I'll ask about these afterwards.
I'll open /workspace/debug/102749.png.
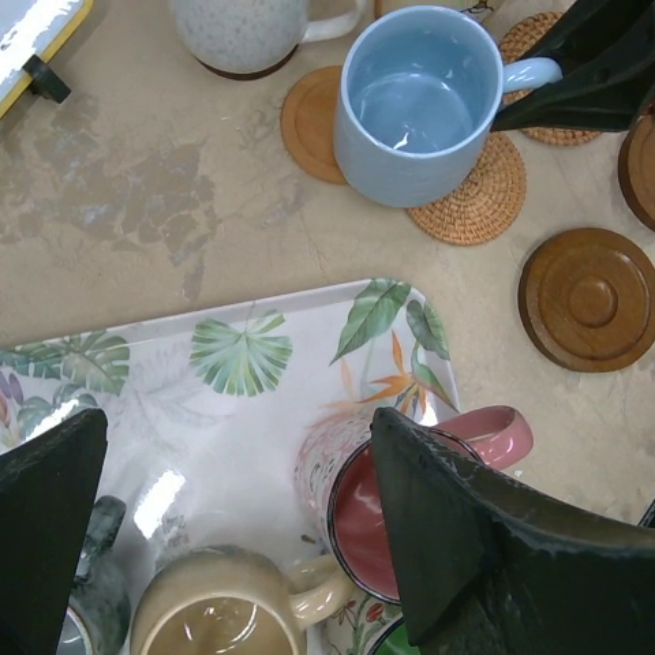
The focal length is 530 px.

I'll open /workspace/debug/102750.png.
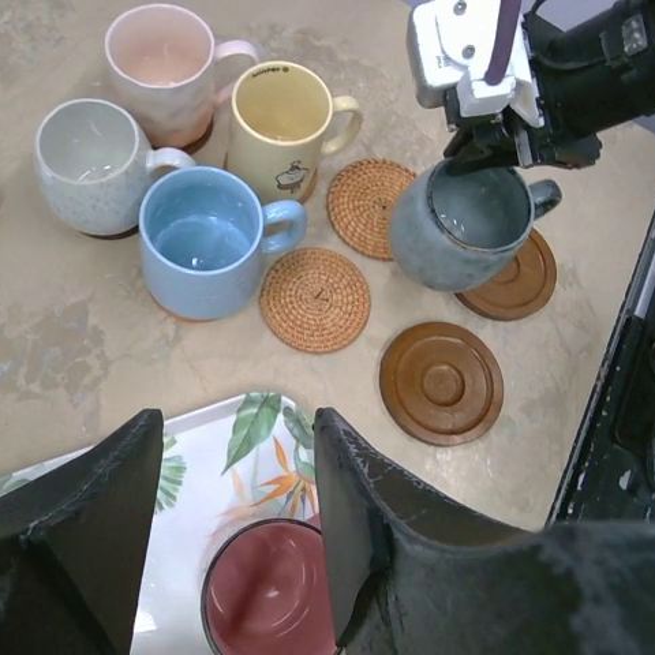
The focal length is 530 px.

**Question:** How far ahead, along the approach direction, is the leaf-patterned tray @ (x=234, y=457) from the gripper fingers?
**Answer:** 0.133m

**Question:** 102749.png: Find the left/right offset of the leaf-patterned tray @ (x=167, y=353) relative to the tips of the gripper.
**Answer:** Left 0.061m

